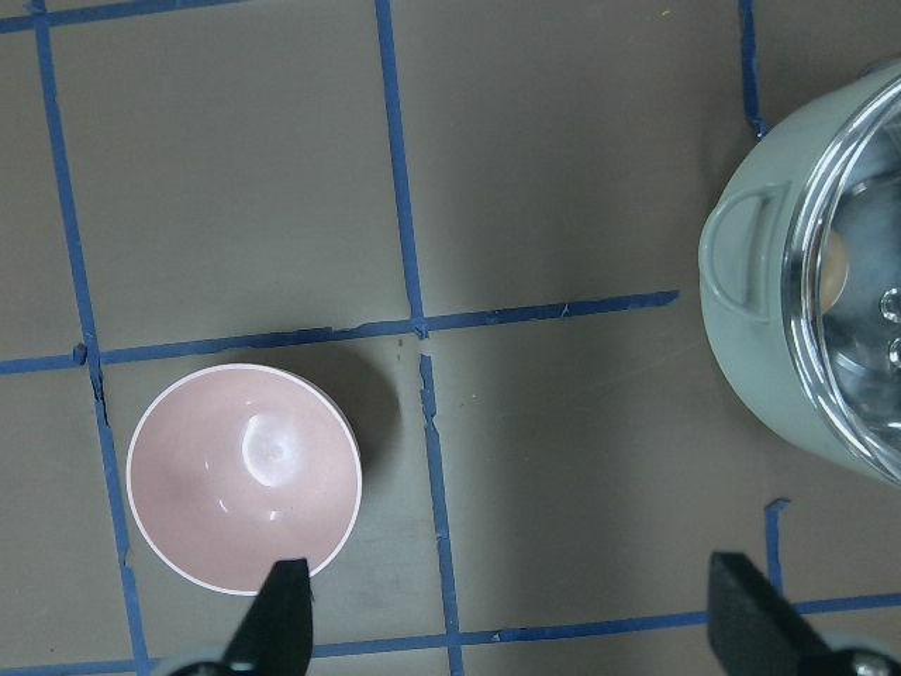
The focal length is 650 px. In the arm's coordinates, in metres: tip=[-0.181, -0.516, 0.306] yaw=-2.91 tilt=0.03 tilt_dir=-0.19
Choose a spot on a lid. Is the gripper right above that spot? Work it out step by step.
Lid: at (842, 259)
Spot straight below the gripper: (485, 380)
Gap right in the image ~ 0.223 m
Gap up in the image ~ 0.083 m
Image right, in the arm's axes = (cos(yaw), sin(yaw)) = (cos(-2.91), sin(-2.91)) = (-0.973, -0.230)
Image up, in the arm's axes = (-sin(yaw), cos(yaw)) = (0.230, -0.973)
Move = gap right * image right + gap up * image up = 0.223 * (-0.973, -0.230) + 0.083 * (0.230, -0.973) = (-0.198, -0.132) m
Goal = tip + move = (-0.181, -0.516) + (-0.198, -0.132) = (-0.379, -0.648) m
Distance to move = sqrt((-0.198)**2 + (-0.132)**2) = 0.238 m
Lined up (within 0.02 m)? 0.238 >= 0.02, so no
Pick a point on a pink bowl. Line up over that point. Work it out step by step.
Pink bowl: at (245, 478)
Spot straight below the gripper: (485, 380)
Gap right in the image ~ -0.173 m
Gap up in the image ~ -0.069 m
Image right, in the arm's axes = (cos(yaw), sin(yaw)) = (cos(-2.91), sin(-2.91)) = (-0.973, -0.230)
Image up, in the arm's axes = (-sin(yaw), cos(yaw)) = (0.230, -0.973)
Move = gap right * image right + gap up * image up = -0.173 * (-0.973, -0.230) + (-0.069) * (0.230, -0.973) = (0.152, 0.107) m
Goal = tip + move = (-0.181, -0.516) + (0.152, 0.107) = (-0.029, -0.409) m
Distance to move = sqrt(0.152**2 + 0.107**2) = 0.186 m
Lined up already (within 0.02 m)? 0.186 >= 0.02, so no
